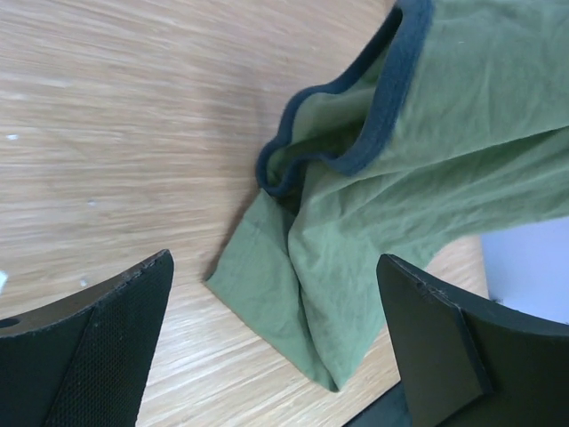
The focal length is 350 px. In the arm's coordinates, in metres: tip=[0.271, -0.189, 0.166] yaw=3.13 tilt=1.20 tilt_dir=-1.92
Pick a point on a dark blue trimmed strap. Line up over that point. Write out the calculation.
Dark blue trimmed strap: pixel (413, 13)
Going straight down, the gripper lands at: (146, 269)
Error right in the picture ~ 0.058 m
Error up in the picture ~ 0.127 m
Picture right, in the arm's axes = (cos(yaw), sin(yaw)) = (cos(3.13), sin(3.13)) = (-1.000, 0.012)
Picture up, in the arm's axes = (-sin(yaw), cos(yaw)) = (-0.012, -1.000)
Move = error right * picture right + error up * picture up = 0.058 * (-1.000, 0.012) + 0.127 * (-0.012, -1.000) = (-0.060, -0.126) m
Target = tip + move = (0.271, -0.189) + (-0.060, -0.126) = (0.211, -0.315) m
Length of the move = sqrt((-0.060)**2 + (-0.126)**2) = 0.140 m
Lined up already (within 0.02 m)? 0.140 >= 0.02, so no
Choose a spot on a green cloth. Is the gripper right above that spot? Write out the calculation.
Green cloth: pixel (431, 149)
Going straight down, the gripper lands at: (146, 269)
Error right in the picture ~ 0.094 m
Error up in the picture ~ 0.066 m
Picture right, in the arm's axes = (cos(yaw), sin(yaw)) = (cos(3.13), sin(3.13)) = (-1.000, 0.012)
Picture up, in the arm's axes = (-sin(yaw), cos(yaw)) = (-0.012, -1.000)
Move = error right * picture right + error up * picture up = 0.094 * (-1.000, 0.012) + 0.066 * (-0.012, -1.000) = (-0.095, -0.065) m
Target = tip + move = (0.271, -0.189) + (-0.095, -0.065) = (0.176, -0.254) m
Length of the move = sqrt((-0.095)**2 + (-0.065)**2) = 0.115 m
Lined up (within 0.02 m)? 0.115 >= 0.02, so no
